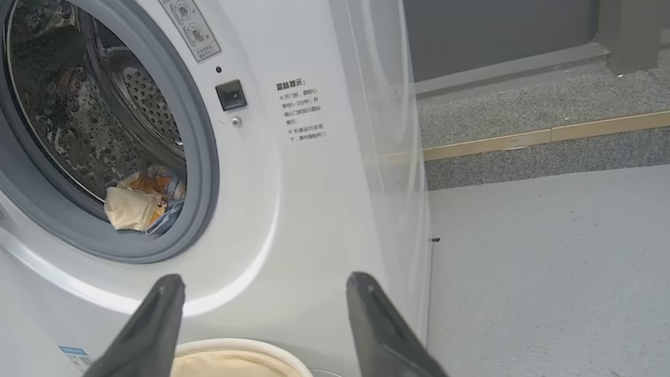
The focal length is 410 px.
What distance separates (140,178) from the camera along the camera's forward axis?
0.579m

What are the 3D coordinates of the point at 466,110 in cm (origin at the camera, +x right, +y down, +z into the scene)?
(31.8, -19.0, 110.4)

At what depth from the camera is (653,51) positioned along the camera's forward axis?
1115mm

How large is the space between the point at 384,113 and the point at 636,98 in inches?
31.76

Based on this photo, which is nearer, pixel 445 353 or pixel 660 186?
pixel 445 353

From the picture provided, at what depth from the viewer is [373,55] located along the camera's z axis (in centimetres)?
39.2

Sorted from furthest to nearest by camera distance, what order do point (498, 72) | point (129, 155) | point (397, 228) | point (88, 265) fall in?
point (498, 72) > point (129, 155) > point (88, 265) > point (397, 228)

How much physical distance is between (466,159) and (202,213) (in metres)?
0.737

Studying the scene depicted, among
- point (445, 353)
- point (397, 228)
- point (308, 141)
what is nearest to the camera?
point (308, 141)

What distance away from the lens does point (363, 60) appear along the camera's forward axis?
350 millimetres

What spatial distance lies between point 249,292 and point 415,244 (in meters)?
0.255

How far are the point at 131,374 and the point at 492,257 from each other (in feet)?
2.686

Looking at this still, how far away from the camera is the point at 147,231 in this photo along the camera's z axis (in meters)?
0.483

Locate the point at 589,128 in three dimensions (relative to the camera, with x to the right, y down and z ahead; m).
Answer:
(0.514, -0.121, 0.942)

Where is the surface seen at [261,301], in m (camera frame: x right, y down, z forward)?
(-0.082, 0.125, 0.438)

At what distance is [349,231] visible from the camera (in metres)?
0.366

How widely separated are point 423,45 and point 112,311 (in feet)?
3.302

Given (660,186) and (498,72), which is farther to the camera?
(498,72)

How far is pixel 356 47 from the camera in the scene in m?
0.328

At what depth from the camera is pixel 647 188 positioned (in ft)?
2.959

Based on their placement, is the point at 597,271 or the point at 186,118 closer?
the point at 186,118

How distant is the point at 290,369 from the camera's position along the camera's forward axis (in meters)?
0.425

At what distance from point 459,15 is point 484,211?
0.524 metres
